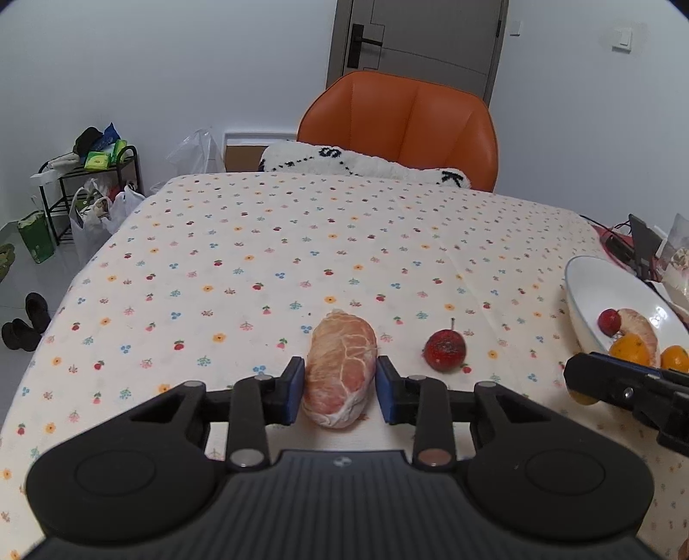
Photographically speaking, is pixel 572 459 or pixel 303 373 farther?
pixel 303 373

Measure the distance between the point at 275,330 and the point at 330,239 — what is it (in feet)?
0.392

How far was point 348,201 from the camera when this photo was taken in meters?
0.362

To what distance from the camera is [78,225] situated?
113.8cm

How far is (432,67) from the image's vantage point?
129.7 cm

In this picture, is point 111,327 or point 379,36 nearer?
point 111,327

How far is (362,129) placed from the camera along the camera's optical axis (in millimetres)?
717

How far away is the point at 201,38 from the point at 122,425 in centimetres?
170.2

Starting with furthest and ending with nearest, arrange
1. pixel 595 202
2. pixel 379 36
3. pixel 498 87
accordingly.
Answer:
1. pixel 498 87
2. pixel 379 36
3. pixel 595 202

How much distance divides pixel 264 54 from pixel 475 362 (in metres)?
1.592

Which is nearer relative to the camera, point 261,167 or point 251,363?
point 251,363

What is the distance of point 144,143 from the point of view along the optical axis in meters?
1.344

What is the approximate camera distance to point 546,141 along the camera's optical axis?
106.5 cm

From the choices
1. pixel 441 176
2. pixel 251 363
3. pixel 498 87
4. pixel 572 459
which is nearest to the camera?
pixel 572 459

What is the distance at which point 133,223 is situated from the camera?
0.904 feet

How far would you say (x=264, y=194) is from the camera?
35.4 centimetres

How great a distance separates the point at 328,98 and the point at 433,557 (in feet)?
2.699

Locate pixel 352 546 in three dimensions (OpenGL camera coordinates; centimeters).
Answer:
(0.2, -3.9, -3.7)

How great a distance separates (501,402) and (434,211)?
0.316 meters

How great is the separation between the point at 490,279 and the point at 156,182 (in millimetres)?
1783

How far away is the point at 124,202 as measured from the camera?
3.496ft

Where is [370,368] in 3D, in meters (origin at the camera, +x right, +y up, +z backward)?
(0.014, -0.038, -0.149)

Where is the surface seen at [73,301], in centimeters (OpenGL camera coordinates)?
(-20.9, -1.0, -18.4)
